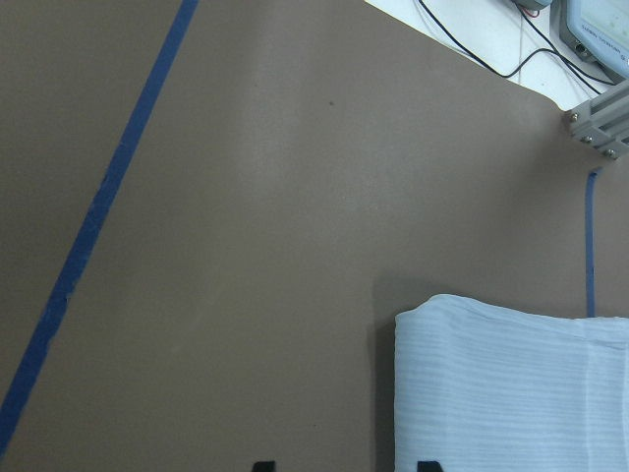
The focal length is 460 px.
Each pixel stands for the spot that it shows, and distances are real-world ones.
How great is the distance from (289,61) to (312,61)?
20 mm

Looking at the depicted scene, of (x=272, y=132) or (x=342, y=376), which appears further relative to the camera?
(x=272, y=132)

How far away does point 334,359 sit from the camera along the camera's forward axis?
295 mm

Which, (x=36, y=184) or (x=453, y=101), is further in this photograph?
(x=453, y=101)

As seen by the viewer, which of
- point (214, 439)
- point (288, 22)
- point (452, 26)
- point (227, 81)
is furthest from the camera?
point (452, 26)

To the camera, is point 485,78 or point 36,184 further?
point 485,78

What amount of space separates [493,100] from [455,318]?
21.9 cm

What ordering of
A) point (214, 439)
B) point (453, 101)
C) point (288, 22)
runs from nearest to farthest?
point (214, 439), point (288, 22), point (453, 101)

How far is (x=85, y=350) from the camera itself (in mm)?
241

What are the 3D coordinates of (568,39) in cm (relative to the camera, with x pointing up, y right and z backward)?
(30.3, 38.6, -69.3)

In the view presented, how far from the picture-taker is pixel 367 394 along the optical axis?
0.976 feet

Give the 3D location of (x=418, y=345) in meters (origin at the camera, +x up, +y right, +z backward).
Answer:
(-0.073, 0.071, -0.313)

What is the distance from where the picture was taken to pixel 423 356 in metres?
0.313

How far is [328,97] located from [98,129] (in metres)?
0.167

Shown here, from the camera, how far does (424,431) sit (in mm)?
302

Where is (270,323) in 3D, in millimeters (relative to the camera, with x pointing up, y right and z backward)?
(-53, -28, -285)

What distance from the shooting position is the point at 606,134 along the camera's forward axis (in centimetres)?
44.4

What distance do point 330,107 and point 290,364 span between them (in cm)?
19.3

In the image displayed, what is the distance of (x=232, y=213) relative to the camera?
295mm

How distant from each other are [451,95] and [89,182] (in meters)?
0.306

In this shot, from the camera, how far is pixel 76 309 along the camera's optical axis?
0.802ft

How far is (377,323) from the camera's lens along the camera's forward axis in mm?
316

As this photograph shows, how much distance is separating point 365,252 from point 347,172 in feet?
0.202
